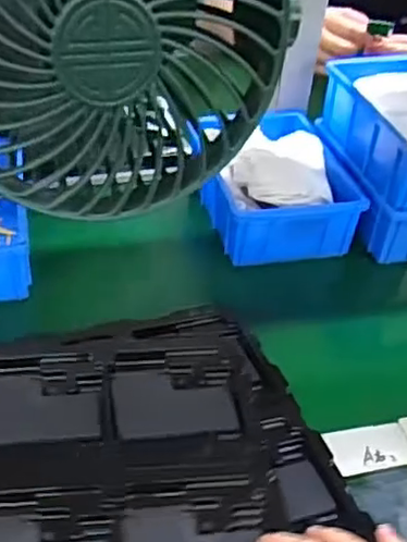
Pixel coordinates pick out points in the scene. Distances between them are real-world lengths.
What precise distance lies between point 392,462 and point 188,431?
0.514ft

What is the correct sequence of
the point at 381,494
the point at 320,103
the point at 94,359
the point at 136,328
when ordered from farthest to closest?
1. the point at 320,103
2. the point at 136,328
3. the point at 94,359
4. the point at 381,494

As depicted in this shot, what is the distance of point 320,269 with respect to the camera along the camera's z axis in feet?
2.453

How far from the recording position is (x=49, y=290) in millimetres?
653

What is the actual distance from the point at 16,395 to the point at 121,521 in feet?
0.458

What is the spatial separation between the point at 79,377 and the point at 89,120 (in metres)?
0.331

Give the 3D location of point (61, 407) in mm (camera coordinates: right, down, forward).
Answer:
(-107, 102, 501)

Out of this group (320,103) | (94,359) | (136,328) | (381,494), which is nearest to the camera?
(381,494)

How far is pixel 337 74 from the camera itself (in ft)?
2.566

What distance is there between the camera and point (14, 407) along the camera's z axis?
49.8cm

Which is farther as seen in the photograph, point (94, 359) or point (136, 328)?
point (136, 328)

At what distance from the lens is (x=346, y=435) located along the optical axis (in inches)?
20.56

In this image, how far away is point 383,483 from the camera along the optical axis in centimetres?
49.1

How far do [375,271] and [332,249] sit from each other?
61 mm

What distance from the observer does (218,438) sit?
49.4cm

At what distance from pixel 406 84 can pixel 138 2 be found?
25.29 inches

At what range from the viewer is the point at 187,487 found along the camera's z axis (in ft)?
1.473

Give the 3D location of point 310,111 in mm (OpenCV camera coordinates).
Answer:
(122, -178, 853)

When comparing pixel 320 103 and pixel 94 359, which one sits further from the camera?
pixel 320 103

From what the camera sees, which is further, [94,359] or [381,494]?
[94,359]

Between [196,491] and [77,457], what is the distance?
3.47 inches

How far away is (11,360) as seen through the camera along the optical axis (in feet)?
1.756

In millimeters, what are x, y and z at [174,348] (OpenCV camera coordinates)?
(-24, 64, 559)
